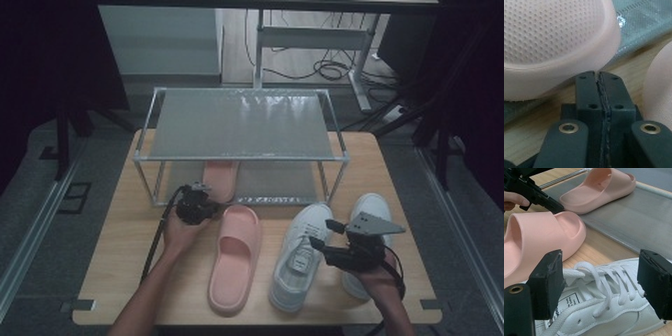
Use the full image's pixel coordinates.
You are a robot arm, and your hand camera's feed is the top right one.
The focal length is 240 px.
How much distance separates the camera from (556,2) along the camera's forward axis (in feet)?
0.363

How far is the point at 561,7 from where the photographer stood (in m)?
0.110

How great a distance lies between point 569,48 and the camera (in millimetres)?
104

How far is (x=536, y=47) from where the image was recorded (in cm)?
10.0

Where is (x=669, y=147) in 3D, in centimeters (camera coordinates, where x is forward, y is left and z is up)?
(6.4, -2.2, -1.7)

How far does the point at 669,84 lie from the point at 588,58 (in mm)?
36

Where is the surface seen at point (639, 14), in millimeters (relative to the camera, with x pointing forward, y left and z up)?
(159, -34, 45)

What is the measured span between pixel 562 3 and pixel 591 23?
0.016m

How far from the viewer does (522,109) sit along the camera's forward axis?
11.8cm

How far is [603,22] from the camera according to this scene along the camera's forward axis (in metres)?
0.112

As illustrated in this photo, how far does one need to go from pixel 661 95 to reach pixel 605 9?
0.157ft

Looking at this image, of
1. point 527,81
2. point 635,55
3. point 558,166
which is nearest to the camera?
point 558,166

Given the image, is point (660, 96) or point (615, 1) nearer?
point (660, 96)

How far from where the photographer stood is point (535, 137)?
0.115m

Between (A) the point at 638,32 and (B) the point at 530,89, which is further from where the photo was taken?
(A) the point at 638,32

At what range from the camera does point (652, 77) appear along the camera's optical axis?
11.2 centimetres

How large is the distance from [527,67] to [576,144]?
46 mm
